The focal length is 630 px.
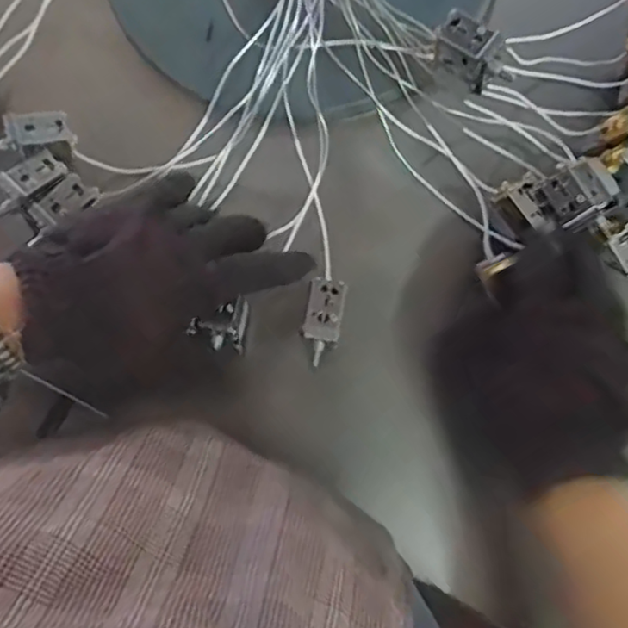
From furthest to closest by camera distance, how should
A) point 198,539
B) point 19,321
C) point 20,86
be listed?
point 20,86 → point 19,321 → point 198,539

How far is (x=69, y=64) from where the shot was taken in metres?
0.512

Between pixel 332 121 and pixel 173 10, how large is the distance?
0.532 feet

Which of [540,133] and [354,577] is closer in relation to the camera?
[354,577]

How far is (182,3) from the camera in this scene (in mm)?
513

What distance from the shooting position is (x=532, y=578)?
410 millimetres

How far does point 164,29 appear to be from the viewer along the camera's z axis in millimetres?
512

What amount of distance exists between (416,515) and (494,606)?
0.076 metres

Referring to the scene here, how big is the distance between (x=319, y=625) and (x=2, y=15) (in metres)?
0.501

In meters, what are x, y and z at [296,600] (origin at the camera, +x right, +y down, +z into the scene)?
(-0.007, 0.116, 0.257)

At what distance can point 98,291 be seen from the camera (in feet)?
1.093

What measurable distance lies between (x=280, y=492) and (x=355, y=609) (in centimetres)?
6.6

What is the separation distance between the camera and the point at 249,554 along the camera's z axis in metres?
0.272

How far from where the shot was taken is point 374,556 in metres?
0.318

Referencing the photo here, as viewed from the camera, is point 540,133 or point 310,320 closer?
point 310,320

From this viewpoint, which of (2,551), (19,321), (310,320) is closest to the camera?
(2,551)

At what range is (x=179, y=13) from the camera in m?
0.511

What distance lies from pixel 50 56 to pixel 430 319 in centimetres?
36.5

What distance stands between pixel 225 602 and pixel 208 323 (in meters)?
0.176

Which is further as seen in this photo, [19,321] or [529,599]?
[529,599]

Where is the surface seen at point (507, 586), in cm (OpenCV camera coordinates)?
(12.7, 17.9, 41.4)

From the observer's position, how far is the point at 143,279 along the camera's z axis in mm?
344

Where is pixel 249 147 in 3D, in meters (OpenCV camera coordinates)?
(-0.047, -0.120, 0.460)
